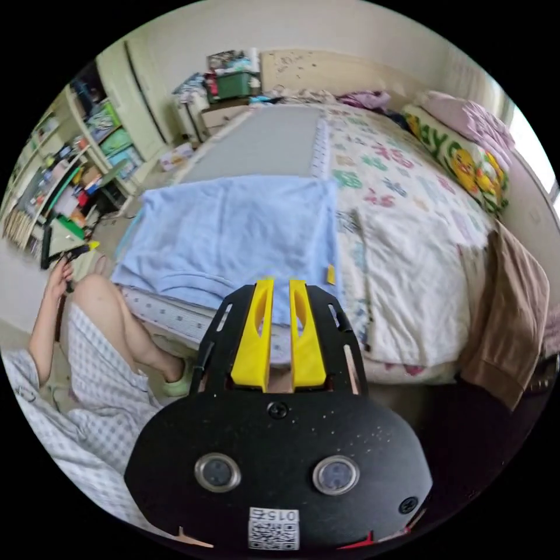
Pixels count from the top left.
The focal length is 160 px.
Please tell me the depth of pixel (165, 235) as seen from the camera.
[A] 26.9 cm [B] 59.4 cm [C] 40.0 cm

[C] 40.0 cm

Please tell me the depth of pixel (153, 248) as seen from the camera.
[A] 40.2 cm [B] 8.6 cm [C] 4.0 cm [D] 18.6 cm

[A] 40.2 cm

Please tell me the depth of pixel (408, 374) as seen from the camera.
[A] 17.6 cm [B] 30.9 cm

[B] 30.9 cm

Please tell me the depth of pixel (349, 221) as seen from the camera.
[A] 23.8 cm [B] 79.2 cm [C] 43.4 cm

[C] 43.4 cm

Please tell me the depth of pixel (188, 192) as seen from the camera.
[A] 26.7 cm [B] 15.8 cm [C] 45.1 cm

[C] 45.1 cm

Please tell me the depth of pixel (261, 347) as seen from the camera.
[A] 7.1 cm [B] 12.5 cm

[A] 7.1 cm

